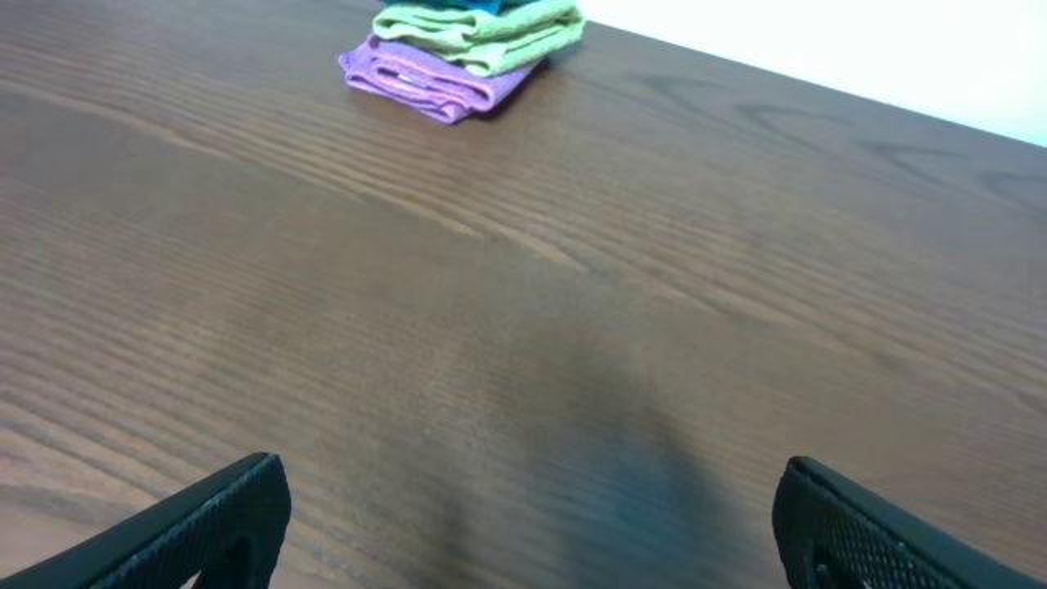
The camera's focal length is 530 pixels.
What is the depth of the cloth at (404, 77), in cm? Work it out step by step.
Actual size ≈ 12.4 cm
Edge pixels: (342, 67), (505, 95)
Size in pixels = √((505 − 342)² + (95 − 67)²) = 165 px
Depth = focal length × actual size ÷ size in pixels = 530 × 12.4 ÷ 165 = 39.8 cm
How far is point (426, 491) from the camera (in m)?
0.21
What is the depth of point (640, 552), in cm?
20.2
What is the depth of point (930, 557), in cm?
6.1
